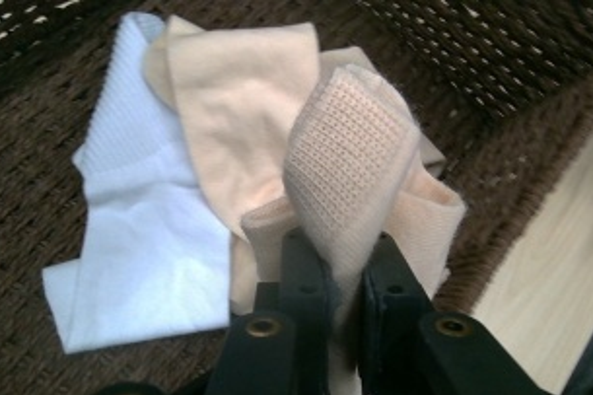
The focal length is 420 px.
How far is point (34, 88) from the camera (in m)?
0.244
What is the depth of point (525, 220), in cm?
17.9
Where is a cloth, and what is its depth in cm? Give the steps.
Location: (140, 290)
Endpoints: (106, 81), (149, 338)
Size in pixels = √((149 − 106)² + (338 − 81)²) = 261 px
True size ≈ 14.0 cm
Depth = focal length × true size ÷ size in pixels = 420 × 14.0 ÷ 261 = 22.5 cm
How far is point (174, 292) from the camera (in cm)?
22.8
